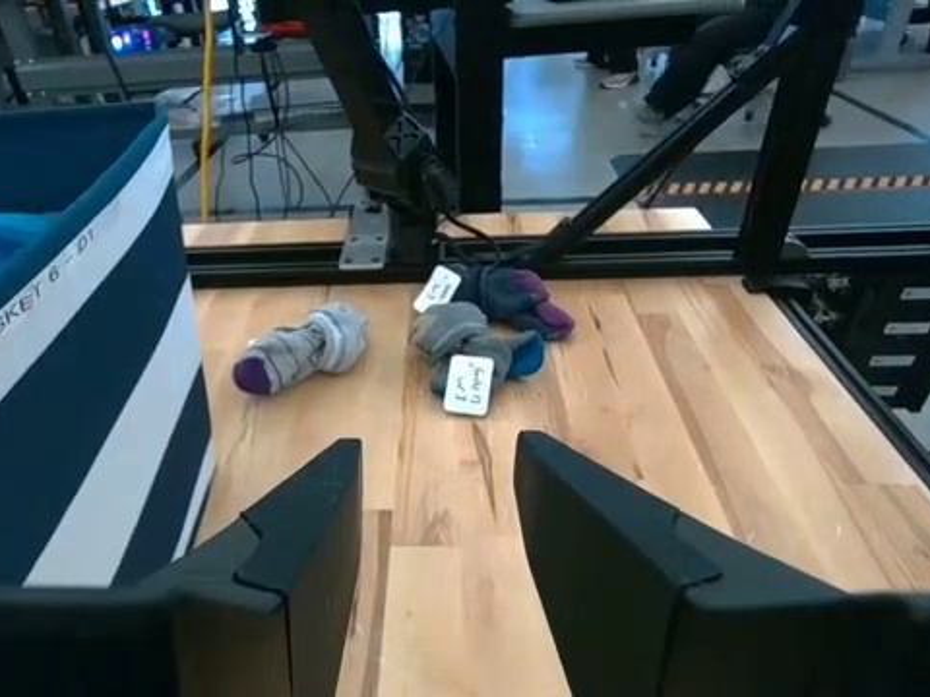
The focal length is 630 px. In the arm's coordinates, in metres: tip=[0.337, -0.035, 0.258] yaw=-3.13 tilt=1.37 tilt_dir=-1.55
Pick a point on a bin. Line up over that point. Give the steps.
Bin: pixel (0, 463)
Spot straight below the gripper: below the picture
Error right in the picture ≈ -0.137 m
Error up in the picture ≈ 0.067 m
Picture right, in the arm's axes = (cos(yaw), sin(yaw)) = (cos(-3.13), sin(-3.13)) = (-1.000, -0.012)
Picture up, in the arm's axes = (-sin(yaw), cos(yaw)) = (0.012, -1.000)
Move = error right * picture right + error up * picture up = -0.137 * (-1.000, -0.012) + 0.067 * (0.012, -1.000) = (0.138, -0.065) m
New position = tip + move = (0.337, -0.035) + (0.138, -0.065) = (0.475, -0.100) m
Length of the move = sqrt(0.138^2 + (-0.065)^2) = 0.153 m
Lined up already (within 0.02 m)? 0.153 >= 0.02, so no
